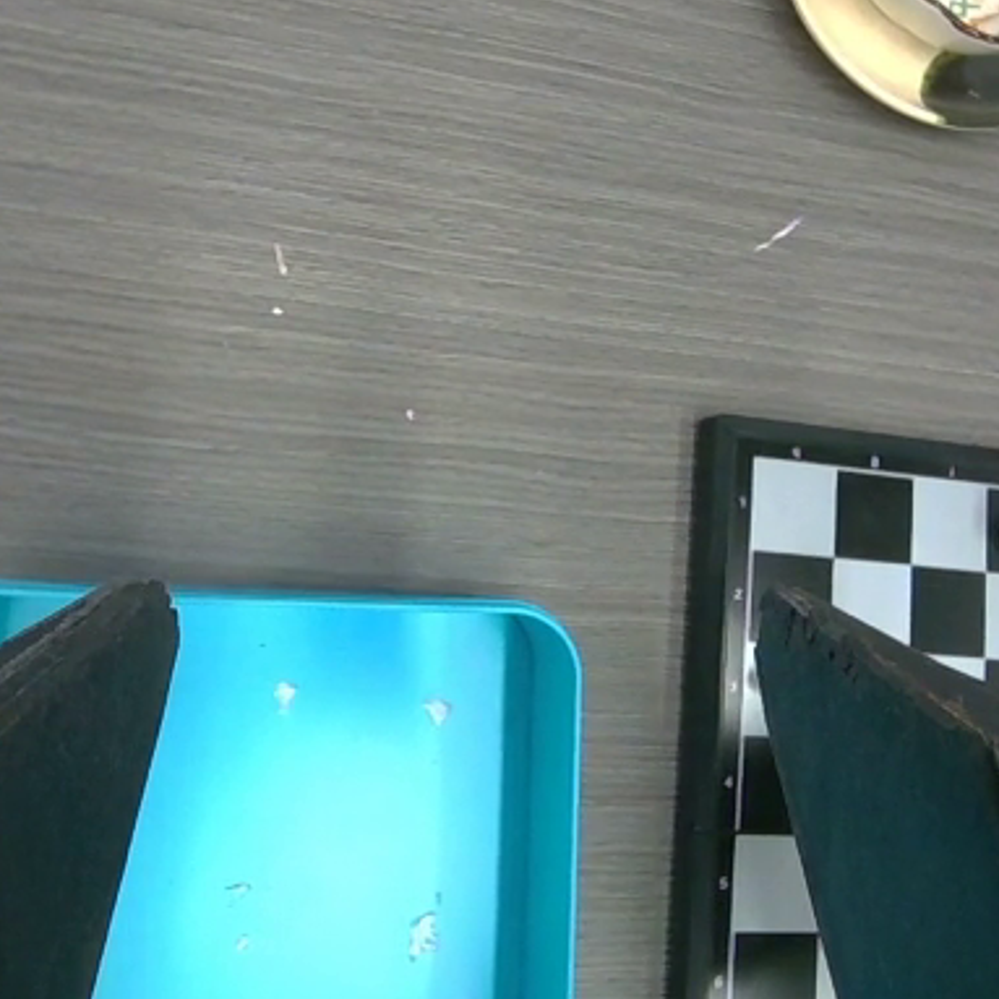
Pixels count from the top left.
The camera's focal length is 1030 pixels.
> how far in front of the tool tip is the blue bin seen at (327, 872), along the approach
3 centimetres
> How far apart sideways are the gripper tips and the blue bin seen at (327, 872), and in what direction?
5 centimetres left
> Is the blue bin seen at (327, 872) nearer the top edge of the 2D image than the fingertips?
no
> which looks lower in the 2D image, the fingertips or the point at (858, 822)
the point at (858, 822)
